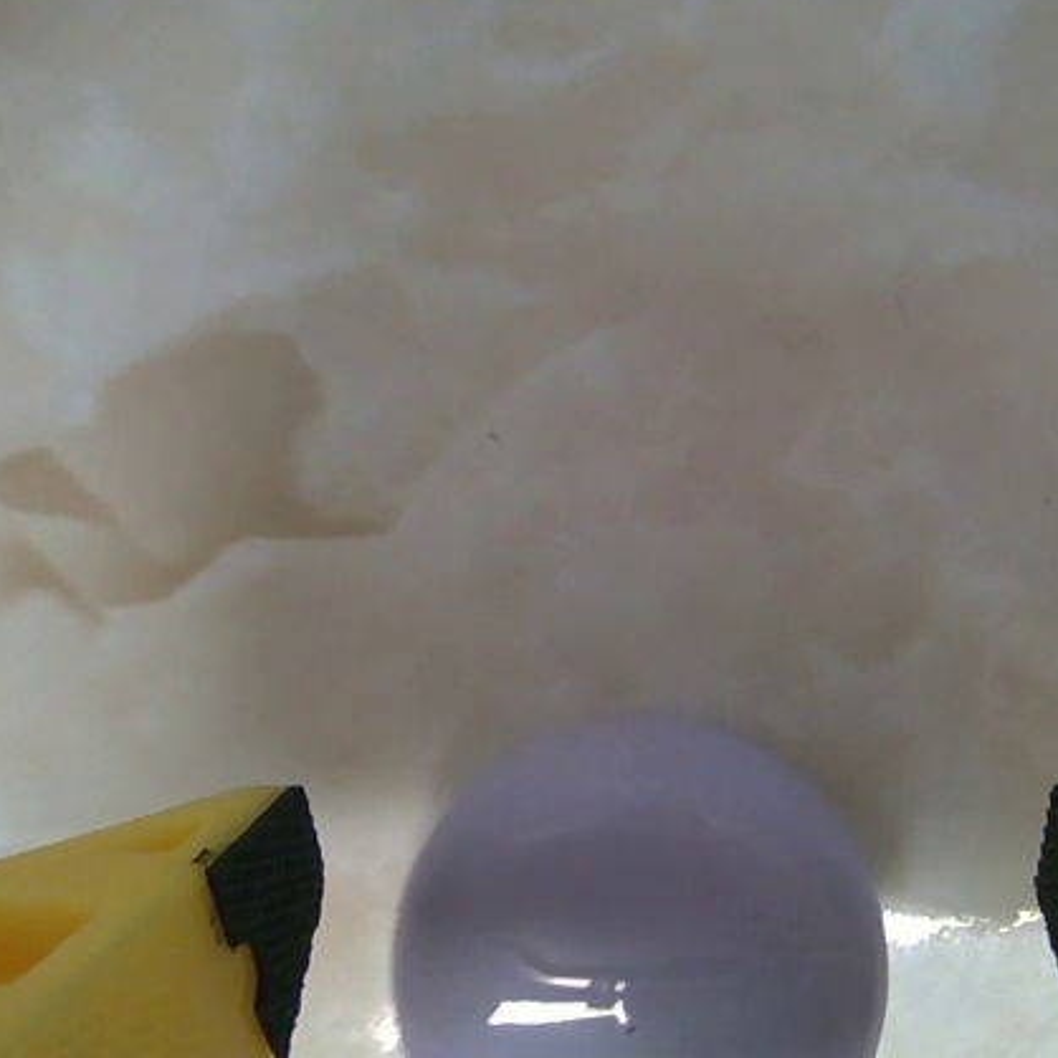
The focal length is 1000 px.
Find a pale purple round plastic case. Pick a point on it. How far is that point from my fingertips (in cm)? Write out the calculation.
Where the fingertips would meet: at (683, 837), depth ~ 9.3 cm
Pale purple round plastic case: at (639, 892), depth ~ 9.6 cm
Ahead = object depth - fingertip depth = 9.6 - 9.3 = 0.3 cm
Right of the fingertips ~ -0.4 cm
Down from the fingertips ~ 0.6 cm
Total distance = sqrt(ahead**2 + right**2 + down**2) = sqrt(0.3**2 + (-0.4)**2 + 0.6**2) = 0.8 cm
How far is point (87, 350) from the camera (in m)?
0.109
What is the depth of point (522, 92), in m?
0.106
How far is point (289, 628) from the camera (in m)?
0.111
